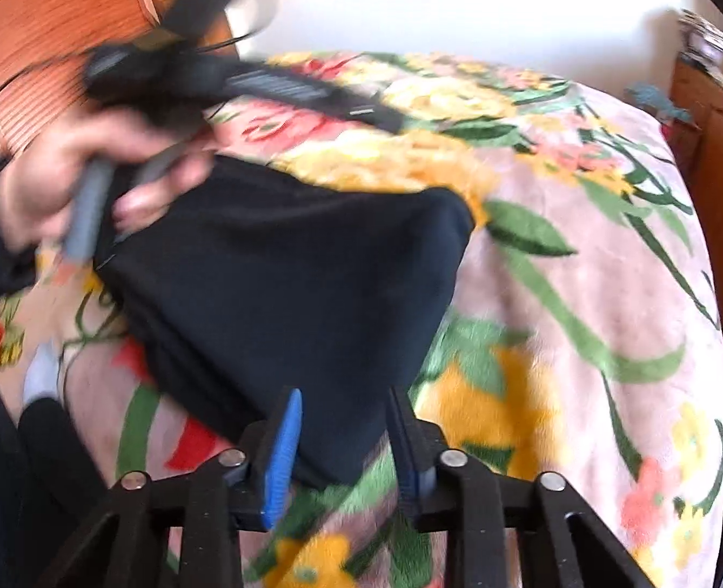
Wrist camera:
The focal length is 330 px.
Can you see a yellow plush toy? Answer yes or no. no
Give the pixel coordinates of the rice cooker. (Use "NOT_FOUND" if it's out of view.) NOT_FOUND
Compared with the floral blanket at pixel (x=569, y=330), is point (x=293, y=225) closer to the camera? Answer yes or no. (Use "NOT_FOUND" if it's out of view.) no
